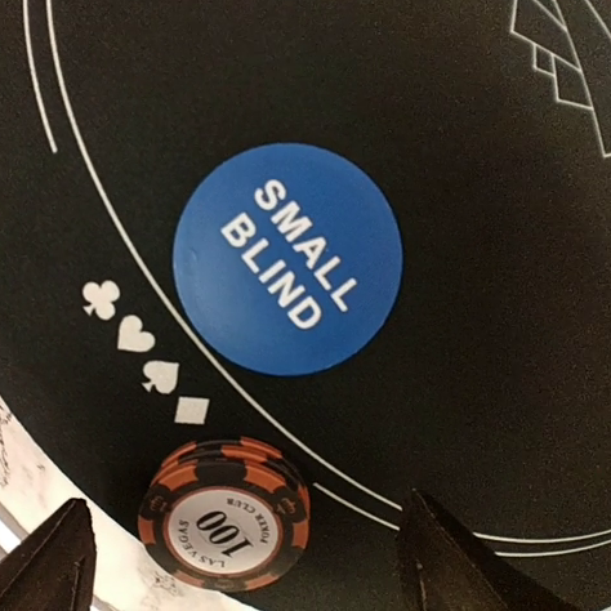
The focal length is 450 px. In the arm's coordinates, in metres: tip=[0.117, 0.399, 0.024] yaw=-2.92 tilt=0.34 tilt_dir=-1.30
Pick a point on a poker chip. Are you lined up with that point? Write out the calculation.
Poker chip: at (223, 512)
Where the gripper would land: (248, 524)
Error right in the image ≈ -0.006 m
Error up in the image ≈ 0.004 m
Image right, in the arm's axes = (cos(yaw), sin(yaw)) = (cos(-2.92), sin(-2.92)) = (-0.976, -0.220)
Image up, in the arm's axes = (-sin(yaw), cos(yaw)) = (0.220, -0.976)
Move = error right × image right + error up × image up = -0.006 × (-0.976, -0.220) + 0.004 × (0.220, -0.976) = (0.007, -0.003) m
New position = tip + move = (0.117, 0.399) + (0.007, -0.003) = (0.124, 0.396) m
Distance to move = √(0.007² + (-0.003)²) = 0.008 m
Lined up (within 0.02 m)? 0.008 < 0.02, so yes
